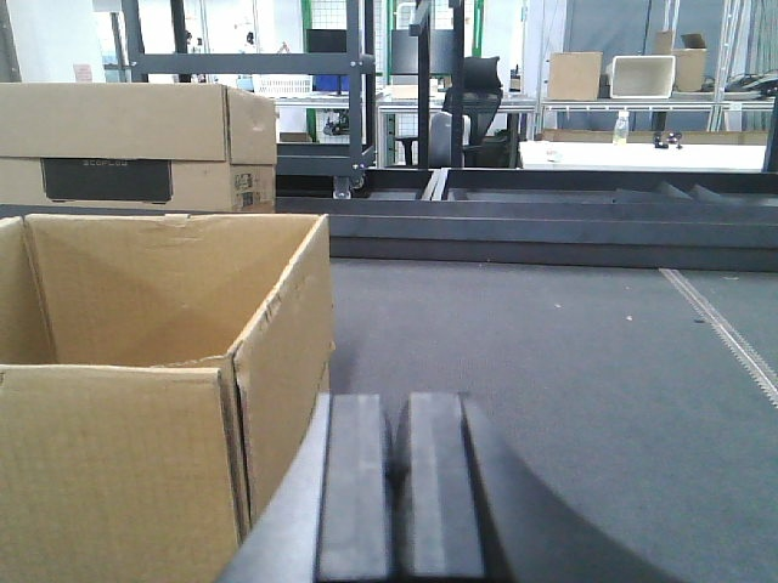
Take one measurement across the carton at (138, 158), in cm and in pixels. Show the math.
Real span ≈ 22.6 cm
Edges: (138, 84), (138, 207)
Span in pixels = 207 − 84 = 123 px
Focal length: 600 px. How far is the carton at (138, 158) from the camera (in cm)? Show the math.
Distance = focal length × real span / span in pixels = 600 × 22.6 / 123 = 110.2 cm
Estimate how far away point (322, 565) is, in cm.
6.8
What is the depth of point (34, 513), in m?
0.323
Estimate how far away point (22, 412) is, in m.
0.302
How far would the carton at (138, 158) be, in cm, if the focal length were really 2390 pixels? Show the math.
Distance = focal length × real span / span in pixels = 2390 × 22.6 / 123 = 439.1 cm
